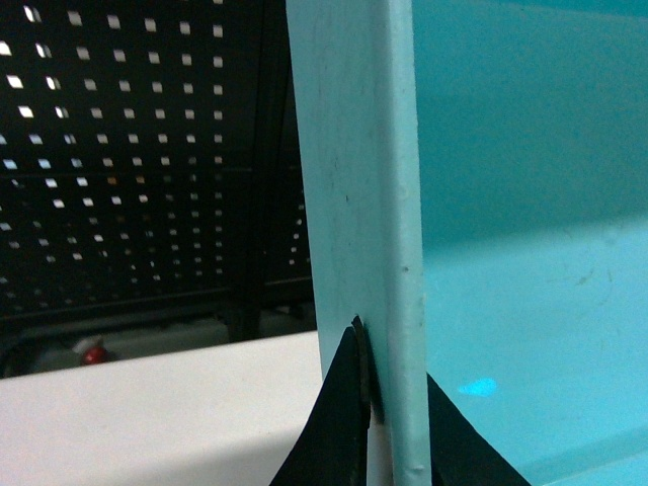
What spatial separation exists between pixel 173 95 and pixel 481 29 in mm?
442

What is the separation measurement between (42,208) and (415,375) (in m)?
0.650

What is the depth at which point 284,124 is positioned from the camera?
2.175ft

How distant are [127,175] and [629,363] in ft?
1.928

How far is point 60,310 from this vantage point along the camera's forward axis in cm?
69.4

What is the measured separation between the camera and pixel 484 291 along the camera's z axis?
173 mm

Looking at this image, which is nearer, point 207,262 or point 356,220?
point 356,220

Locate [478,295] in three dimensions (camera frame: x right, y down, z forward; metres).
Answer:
(0.061, 0.018, 0.173)

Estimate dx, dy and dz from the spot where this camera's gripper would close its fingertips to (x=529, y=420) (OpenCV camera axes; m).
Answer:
(0.078, 0.052, 0.082)

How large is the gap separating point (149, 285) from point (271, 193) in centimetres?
26.7

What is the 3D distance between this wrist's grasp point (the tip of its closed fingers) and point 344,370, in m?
0.021

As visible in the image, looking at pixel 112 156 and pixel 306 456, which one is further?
pixel 112 156

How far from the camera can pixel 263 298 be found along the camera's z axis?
2.803 ft

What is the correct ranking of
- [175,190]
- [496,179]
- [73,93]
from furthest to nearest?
[175,190], [73,93], [496,179]

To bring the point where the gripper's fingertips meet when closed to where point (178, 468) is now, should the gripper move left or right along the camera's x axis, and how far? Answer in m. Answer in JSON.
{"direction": "left", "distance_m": 0.160}

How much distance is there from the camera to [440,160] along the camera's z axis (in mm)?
170

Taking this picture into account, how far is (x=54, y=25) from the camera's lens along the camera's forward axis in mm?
417

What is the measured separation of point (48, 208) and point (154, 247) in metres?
0.155

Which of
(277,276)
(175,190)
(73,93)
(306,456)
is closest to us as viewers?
(306,456)

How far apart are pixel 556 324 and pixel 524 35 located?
131 mm

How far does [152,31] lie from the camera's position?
18.10 inches

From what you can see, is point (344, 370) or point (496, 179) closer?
point (344, 370)

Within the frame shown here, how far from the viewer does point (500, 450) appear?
180 mm

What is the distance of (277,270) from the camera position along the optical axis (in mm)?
804

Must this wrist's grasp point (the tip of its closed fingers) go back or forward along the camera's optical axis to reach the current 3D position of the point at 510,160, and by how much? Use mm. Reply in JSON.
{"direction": "forward", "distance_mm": 78}

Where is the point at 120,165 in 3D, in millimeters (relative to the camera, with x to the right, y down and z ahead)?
(-288, -119, 550)

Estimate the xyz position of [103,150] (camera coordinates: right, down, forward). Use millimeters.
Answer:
(-299, -134, 527)
